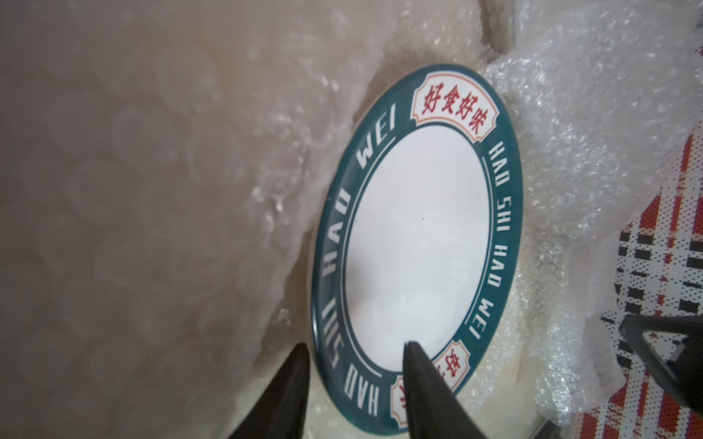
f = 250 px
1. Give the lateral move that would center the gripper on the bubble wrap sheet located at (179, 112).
0.051 meters to the left, roughly.
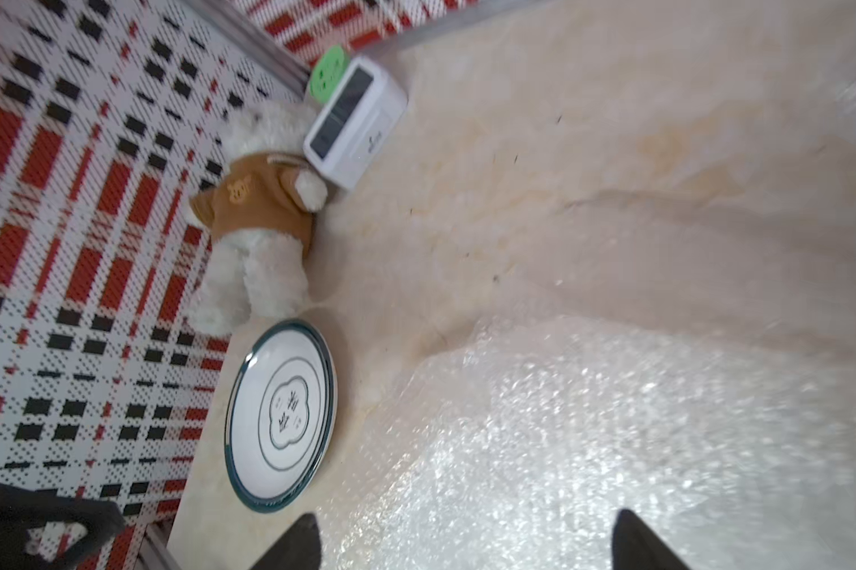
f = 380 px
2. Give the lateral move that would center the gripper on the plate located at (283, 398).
0.212 meters to the left, roughly.
